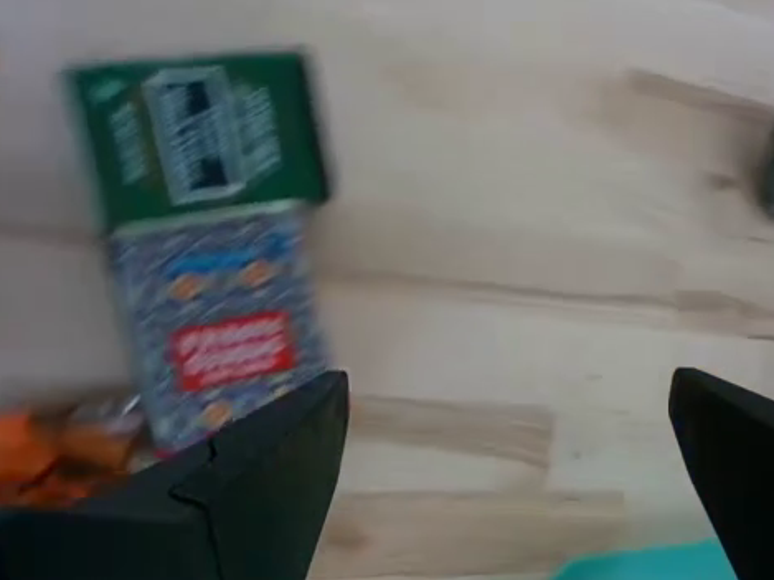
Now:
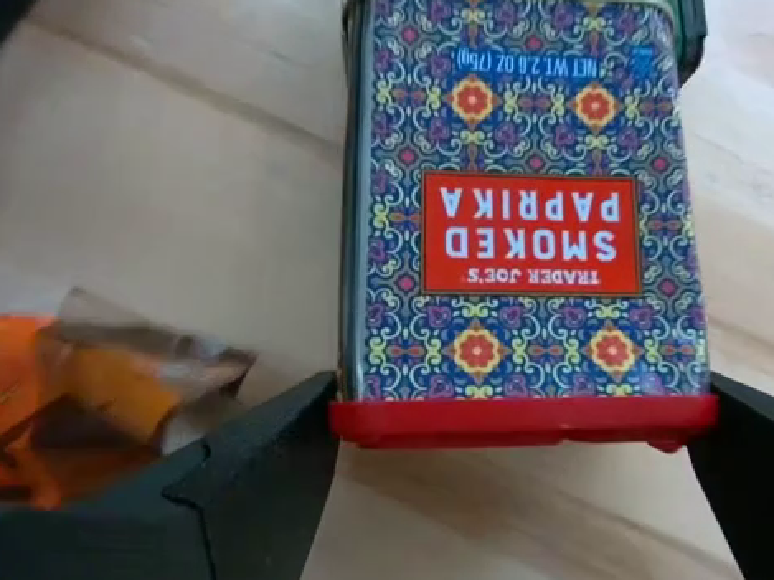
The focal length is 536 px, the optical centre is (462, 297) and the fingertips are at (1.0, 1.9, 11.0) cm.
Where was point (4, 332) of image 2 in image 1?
[7, 428]
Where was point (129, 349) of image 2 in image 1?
[87, 422]
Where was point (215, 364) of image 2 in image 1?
[133, 415]
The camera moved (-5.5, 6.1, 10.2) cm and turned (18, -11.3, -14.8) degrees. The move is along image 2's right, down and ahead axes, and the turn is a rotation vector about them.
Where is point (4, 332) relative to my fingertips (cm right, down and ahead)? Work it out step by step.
Match in image 1: (7, 428)
Lens distortion: small
Corrected for the turn = (7, 428) rotated by (-18, 11.3, 14.8) degrees = (97, 483)
Parallax in y = 483 − 332 = 151 px
Pixels from centre = 483 − 297 = 186 px
Depth = (focal length × move down − pixels from centre × move ahead) ÷ parallax = (536 × 6.1 − 186 × 10.2) ÷ 151 = (3269.6 − 1897.2) ÷ 151 = 1372.4 ÷ 151 = 9.1 cm
Right of the camera ≈ -7.9 cm
Down from the camera ≈ 0.6 cm
Offset = (right, down, depth) − fingertips = (-7.9, 0.6, 9.1) − (1.0, 1.9, 11.0) = (-8.9, -1.3, -1.9) cm
Between the fingers? no
